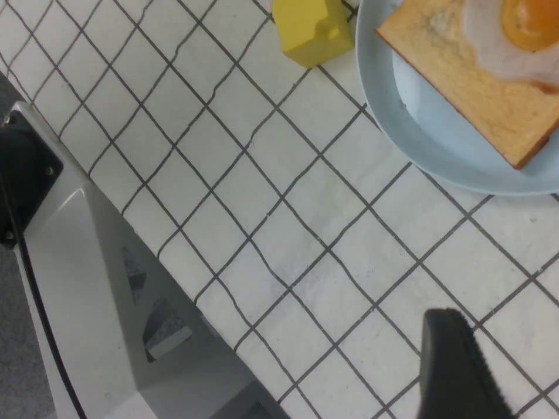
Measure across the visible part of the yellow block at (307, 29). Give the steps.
Physical size ~ 4.4 cm
Edge pixels: (279, 37), (346, 19)
Apparent size = sqrt((346 - 279)**2 + (37 - 19)**2) = 69 px
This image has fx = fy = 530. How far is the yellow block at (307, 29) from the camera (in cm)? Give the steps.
Distance from the camera = focal length * physical size / apparent size = 530 * 4.4 / 69 = 33.8 cm
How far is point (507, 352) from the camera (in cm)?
29.9
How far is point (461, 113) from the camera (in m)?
0.299
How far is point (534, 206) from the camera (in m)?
0.295
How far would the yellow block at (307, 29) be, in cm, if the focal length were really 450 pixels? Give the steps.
Distance from the camera = focal length * physical size / apparent size = 450 * 4.4 / 69 = 28.7 cm
